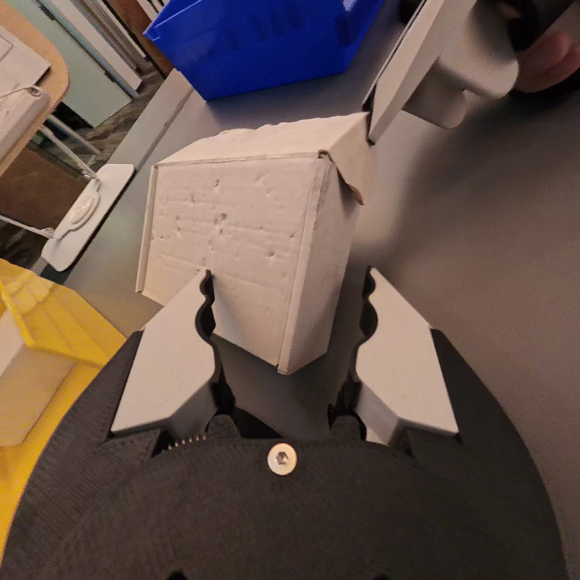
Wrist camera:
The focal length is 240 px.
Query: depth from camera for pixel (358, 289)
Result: 172 millimeters.
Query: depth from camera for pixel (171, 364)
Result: 76 millimeters.
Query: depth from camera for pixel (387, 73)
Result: 119 millimeters.
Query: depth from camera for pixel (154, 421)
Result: 61 millimeters.
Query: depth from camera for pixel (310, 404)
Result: 157 millimeters.
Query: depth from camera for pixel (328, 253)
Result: 124 millimeters.
